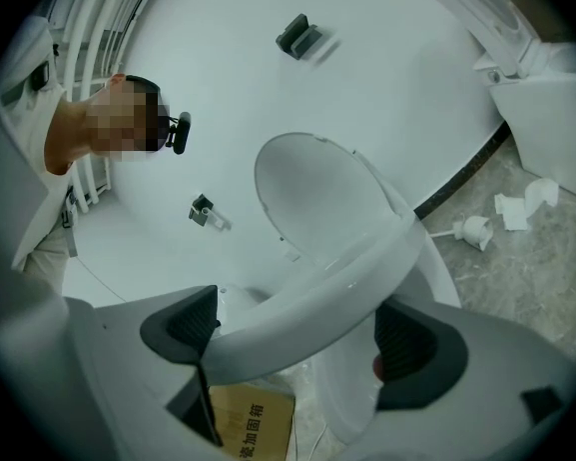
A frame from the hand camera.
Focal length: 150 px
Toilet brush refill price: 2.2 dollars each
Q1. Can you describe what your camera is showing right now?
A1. A gripper is at a white toilet with its lid raised, while a person wearing head-mounted gear stands to one side and crumpled white paper and a white brush-like item lie on the floor.

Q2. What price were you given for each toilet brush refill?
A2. 2.2 dollars

Q3. What is the direct line distance between the point at <318, 149> and the point near <313, 197>, in meters?
A3. Looks like 0.140 meters.

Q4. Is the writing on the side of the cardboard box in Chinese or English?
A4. Chinese

Q5. How far back from the point at <318, 149> is the point at <221, 244> along the optical axis, in meters?
A5. 0.807 meters behind.

Q6. What's the z-distance of the point near <313, 197> from the camera, in meters?
A6. About 0.439 meters.

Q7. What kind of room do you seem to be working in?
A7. It looks like a bathroom or a mock-up of one, with a grey floor and white walls.

Q8. From the camera's viewpoint, is the point at <402, 143> closer in than the point at <214, 100>? (yes/no)
A8. yes

